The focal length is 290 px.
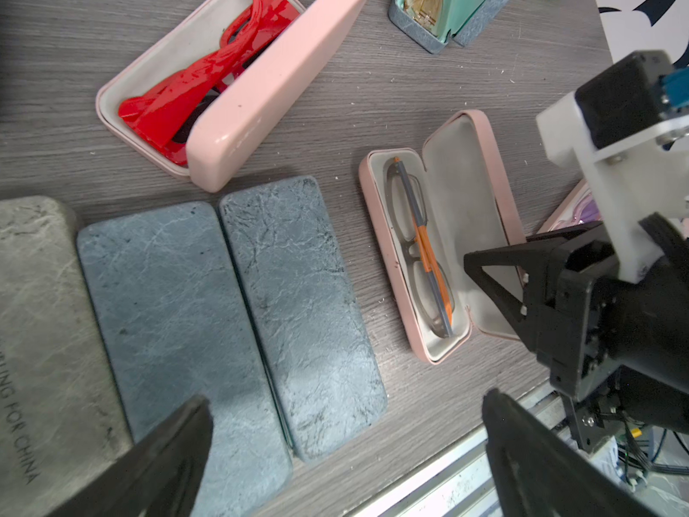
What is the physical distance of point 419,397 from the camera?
0.807 ft

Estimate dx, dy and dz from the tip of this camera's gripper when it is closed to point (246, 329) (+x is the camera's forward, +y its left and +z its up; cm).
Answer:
(6.5, 5.4, 1.1)

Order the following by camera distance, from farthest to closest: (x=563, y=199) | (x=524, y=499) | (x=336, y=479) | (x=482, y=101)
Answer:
(x=563, y=199)
(x=482, y=101)
(x=336, y=479)
(x=524, y=499)

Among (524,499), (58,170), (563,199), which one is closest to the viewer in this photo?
(524,499)

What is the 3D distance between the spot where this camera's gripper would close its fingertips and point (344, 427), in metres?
0.097

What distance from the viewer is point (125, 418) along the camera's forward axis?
0.137 meters

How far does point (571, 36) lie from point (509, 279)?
47.6 centimetres

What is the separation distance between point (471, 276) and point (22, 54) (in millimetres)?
311

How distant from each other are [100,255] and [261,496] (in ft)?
0.463

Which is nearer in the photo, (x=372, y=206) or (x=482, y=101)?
(x=372, y=206)

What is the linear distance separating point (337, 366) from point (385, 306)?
7.6 centimetres

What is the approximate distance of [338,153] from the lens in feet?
0.790

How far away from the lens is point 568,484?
0.207 ft

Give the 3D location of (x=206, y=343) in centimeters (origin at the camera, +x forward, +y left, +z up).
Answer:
(15.3, 7.3, -4.2)

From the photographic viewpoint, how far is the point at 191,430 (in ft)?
0.282

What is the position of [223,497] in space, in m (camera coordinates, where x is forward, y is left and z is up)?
(0.148, 0.061, -0.112)

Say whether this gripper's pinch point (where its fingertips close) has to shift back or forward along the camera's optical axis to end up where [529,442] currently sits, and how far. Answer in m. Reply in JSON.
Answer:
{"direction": "back", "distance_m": 0.021}

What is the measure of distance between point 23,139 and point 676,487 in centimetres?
72.4

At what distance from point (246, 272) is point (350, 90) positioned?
0.599 feet

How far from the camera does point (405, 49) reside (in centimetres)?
28.9

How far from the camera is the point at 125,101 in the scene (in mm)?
171

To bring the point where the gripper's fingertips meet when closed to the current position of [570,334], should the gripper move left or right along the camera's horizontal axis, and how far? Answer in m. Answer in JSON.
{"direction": "right", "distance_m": 0.111}

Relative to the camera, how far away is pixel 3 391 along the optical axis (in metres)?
0.119

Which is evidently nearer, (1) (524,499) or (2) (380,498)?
(1) (524,499)

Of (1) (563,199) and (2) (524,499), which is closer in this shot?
(2) (524,499)

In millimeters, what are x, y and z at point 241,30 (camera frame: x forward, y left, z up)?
(196, 72, 149)

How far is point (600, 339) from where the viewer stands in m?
0.147
